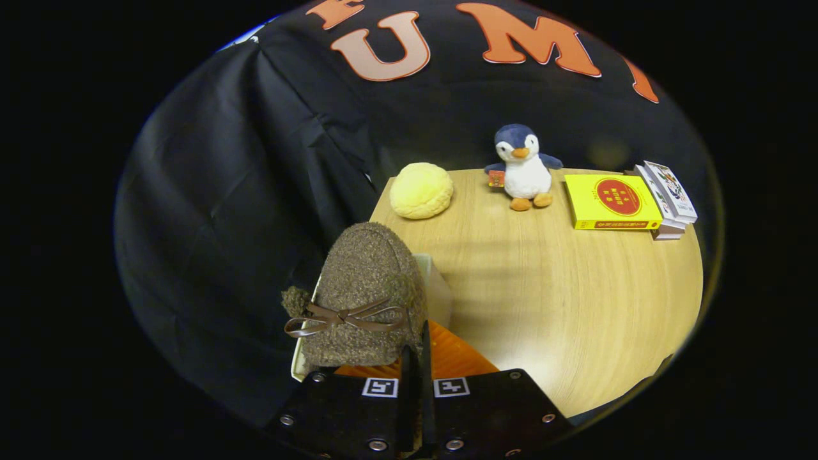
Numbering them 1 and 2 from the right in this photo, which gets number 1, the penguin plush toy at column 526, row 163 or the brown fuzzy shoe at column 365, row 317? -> the penguin plush toy
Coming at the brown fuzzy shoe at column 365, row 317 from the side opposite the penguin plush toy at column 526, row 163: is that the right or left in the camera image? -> left
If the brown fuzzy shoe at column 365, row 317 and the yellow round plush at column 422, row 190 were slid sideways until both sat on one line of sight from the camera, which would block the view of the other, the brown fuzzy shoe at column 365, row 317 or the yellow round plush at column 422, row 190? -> the brown fuzzy shoe
